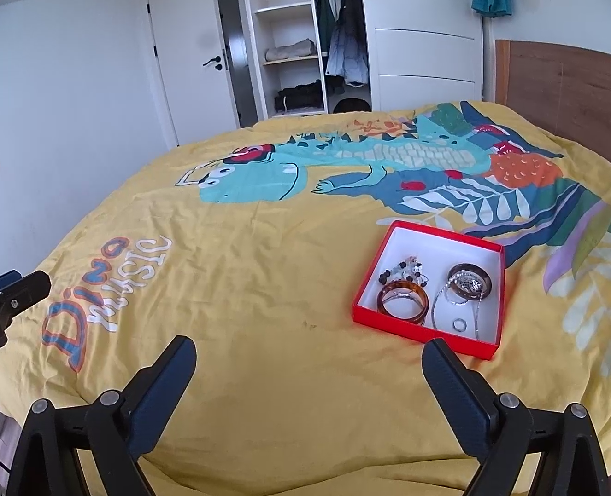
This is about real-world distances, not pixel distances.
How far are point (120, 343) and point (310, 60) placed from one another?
196.2 centimetres

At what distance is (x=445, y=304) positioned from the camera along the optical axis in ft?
1.229

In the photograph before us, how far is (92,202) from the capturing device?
1.537 metres

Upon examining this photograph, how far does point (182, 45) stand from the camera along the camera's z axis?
166.1 centimetres

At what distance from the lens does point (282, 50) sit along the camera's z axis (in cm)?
154.6

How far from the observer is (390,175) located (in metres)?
0.706

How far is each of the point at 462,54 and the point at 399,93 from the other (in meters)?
0.512

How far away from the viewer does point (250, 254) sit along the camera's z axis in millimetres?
530

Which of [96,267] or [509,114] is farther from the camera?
[509,114]

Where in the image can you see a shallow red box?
[423, 337]

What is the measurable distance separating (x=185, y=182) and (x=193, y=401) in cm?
76.1

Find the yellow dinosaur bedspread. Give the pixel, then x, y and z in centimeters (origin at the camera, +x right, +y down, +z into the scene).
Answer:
(256, 258), at (-8.9, 1.9, 51.6)

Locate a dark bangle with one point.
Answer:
(468, 281)

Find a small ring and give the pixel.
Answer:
(460,325)

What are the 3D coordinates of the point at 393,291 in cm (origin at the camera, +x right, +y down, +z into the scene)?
(13.1, 6.5, 40.8)

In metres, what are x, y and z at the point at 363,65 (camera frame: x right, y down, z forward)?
(0.335, -1.084, 1.408)

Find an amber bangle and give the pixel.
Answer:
[404,302]

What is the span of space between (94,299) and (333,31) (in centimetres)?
179.6

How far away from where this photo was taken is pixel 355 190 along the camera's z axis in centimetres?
65.9

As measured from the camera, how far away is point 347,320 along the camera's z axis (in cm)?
38.0

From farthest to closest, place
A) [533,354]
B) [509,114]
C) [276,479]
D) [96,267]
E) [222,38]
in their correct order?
[222,38] → [509,114] → [96,267] → [533,354] → [276,479]

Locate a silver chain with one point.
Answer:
(477, 310)
